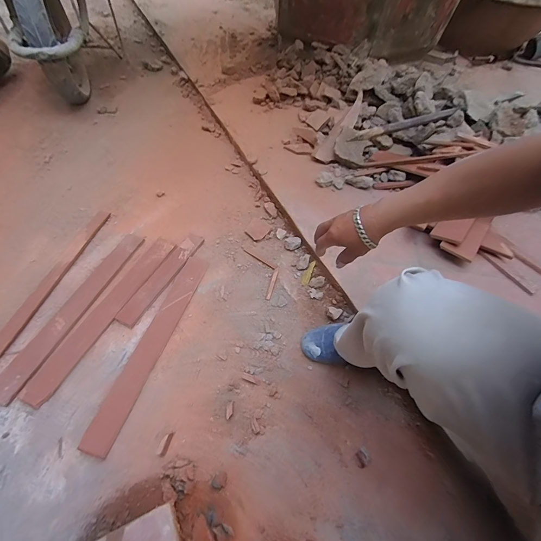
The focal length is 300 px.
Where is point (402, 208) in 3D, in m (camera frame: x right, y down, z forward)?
(0.186, -0.088, 0.428)

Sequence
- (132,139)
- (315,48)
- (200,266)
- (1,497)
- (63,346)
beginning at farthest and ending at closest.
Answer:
(315,48) > (132,139) > (200,266) > (63,346) > (1,497)

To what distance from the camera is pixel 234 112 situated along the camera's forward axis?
1318 millimetres

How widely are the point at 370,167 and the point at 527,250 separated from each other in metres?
0.585

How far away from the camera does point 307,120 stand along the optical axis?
1200mm

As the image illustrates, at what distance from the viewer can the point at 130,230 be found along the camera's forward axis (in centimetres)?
94.3

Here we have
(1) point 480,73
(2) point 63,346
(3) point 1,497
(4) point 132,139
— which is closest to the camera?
(3) point 1,497

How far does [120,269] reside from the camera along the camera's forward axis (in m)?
0.843

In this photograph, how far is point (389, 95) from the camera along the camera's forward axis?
122.1 centimetres

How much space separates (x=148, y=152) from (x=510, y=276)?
1286 mm

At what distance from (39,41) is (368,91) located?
1.256m

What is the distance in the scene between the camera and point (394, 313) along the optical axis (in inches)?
11.56

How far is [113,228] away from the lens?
94.7 cm

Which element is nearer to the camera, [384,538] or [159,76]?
[384,538]

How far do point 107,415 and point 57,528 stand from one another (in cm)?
18.1

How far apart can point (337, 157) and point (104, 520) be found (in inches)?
45.32

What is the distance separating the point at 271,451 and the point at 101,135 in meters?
1.318

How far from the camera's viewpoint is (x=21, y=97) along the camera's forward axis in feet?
4.589

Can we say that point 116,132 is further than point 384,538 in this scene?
Yes

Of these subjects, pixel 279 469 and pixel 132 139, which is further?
pixel 132 139

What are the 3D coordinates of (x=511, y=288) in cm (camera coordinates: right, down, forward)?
(67.7, 5.1, 85.5)

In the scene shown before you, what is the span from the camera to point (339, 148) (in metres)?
1.073

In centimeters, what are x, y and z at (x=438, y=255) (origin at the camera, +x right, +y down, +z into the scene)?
(49.5, -4.6, 89.6)
